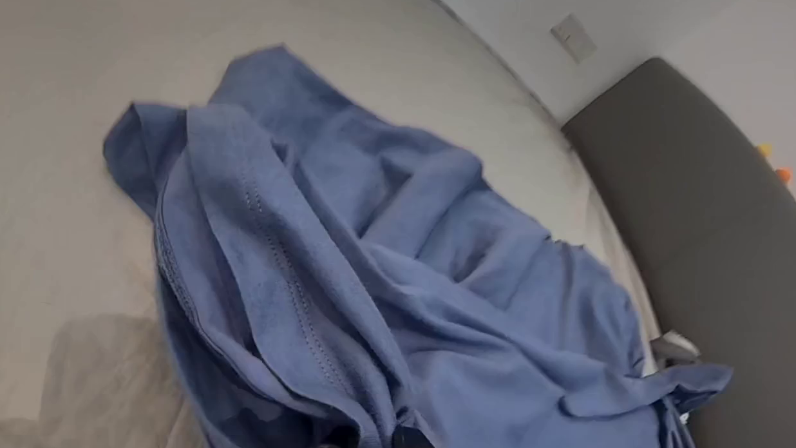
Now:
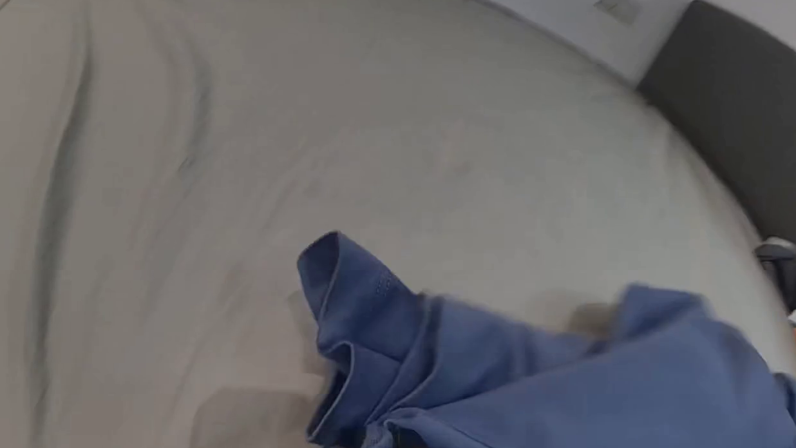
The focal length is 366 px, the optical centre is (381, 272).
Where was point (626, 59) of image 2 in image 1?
[560, 96]
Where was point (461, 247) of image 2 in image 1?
out of view
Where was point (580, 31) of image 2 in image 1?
[521, 54]
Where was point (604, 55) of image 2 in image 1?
[538, 85]
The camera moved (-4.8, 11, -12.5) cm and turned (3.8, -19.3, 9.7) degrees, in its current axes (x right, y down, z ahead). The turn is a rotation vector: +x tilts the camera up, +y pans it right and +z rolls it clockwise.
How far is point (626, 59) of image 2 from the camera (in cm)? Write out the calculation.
In image 1: (560, 96)
Lens distortion: too large to triangulate
Depth: about 108.0 cm
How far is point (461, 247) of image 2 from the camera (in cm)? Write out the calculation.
In image 1: out of view, so can't triangulate
Depth: about 22.7 cm
